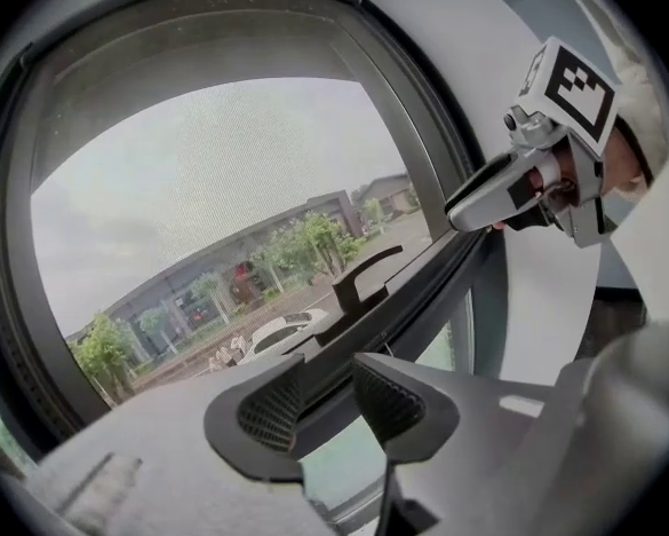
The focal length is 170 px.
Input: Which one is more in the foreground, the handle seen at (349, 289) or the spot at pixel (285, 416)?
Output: It's the spot at pixel (285, 416).
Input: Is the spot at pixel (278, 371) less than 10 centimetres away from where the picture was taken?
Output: Yes
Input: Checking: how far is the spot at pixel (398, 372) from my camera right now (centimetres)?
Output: Roughly 7 centimetres.
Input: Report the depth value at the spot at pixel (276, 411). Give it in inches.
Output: Maybe 3 inches.
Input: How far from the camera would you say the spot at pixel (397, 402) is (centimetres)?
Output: 7 centimetres.
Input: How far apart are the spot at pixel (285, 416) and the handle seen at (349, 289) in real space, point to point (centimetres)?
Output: approx 15 centimetres
